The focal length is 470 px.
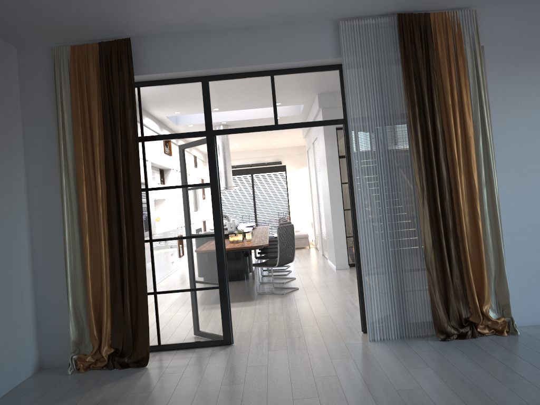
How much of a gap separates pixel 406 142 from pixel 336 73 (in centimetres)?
100

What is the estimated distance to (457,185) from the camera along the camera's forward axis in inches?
170

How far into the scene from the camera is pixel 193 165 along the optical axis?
4.70 metres

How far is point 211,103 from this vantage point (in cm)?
471

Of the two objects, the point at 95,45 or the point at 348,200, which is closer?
the point at 95,45

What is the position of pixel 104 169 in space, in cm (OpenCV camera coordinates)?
(-156, -20, 442)

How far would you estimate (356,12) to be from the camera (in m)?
4.38

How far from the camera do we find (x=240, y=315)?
5.84 metres

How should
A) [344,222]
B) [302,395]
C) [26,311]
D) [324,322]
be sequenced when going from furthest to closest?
[344,222] > [324,322] > [26,311] > [302,395]

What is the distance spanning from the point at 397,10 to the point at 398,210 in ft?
6.20

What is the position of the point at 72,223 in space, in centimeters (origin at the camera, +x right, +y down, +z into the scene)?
(-186, 32, 440)

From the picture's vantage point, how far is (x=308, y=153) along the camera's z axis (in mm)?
12886

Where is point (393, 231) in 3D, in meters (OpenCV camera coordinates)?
(1.17, 0.39, 4.43)

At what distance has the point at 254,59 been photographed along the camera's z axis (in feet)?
14.8

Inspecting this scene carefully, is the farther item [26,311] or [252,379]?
[26,311]

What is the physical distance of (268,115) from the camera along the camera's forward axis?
4.71m

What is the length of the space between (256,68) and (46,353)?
3.39 metres

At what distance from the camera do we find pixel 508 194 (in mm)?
4462

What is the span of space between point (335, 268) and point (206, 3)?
606cm

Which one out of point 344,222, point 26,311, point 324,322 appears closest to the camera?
point 26,311

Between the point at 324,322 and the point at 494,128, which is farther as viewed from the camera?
the point at 324,322

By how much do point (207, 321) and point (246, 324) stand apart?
86 centimetres

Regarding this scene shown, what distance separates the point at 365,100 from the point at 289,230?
125 inches
